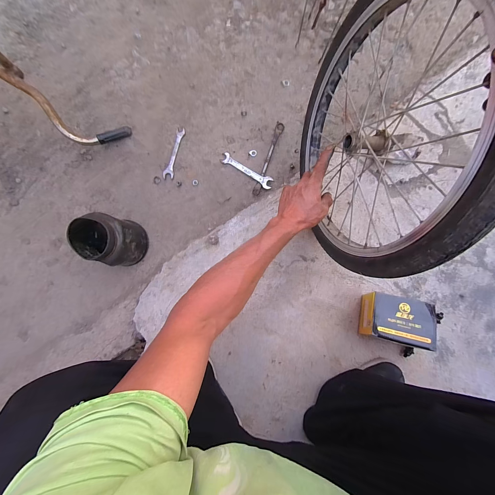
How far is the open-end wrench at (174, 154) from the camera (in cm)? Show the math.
Opposite edges: (178, 130), (165, 179)
True span across the view ≈ 15.6 cm
Span in the image = √((178 − 165)² + (179 − 130)²) = 51 px
Focal length ≈ 230 px
Depth = focal length × true span ÷ span in the image = 230 × 15.6 ÷ 51 = 70.4 cm
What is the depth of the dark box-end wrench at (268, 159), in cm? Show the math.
Opposite edges: (281, 122), (255, 196)
True span across the view ≈ 23.3 cm
Span in the image = √((281 − 255)² + (196 − 122)²) = 78 px
Depth = focal length × true span ÷ span in the image = 230 × 23.3 ÷ 78 = 68.7 cm
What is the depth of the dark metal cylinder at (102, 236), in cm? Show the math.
Opposite edges: (66, 229), (148, 249)
True span across the view ≈ 22.9 cm
Span in the image = √((148 − 66)² + (249 − 229)²) = 84 px
Depth = focal length × true span ÷ span in the image = 230 × 22.9 ÷ 84 = 62.7 cm
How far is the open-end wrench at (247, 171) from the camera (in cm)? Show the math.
Opposite edges: (223, 158), (272, 186)
True span across the view ≈ 16.9 cm
Span in the image = √((272 − 223)² + (186 − 158)²) = 56 px
Depth = focal length × true span ÷ span in the image = 230 × 16.9 ÷ 56 = 69.4 cm
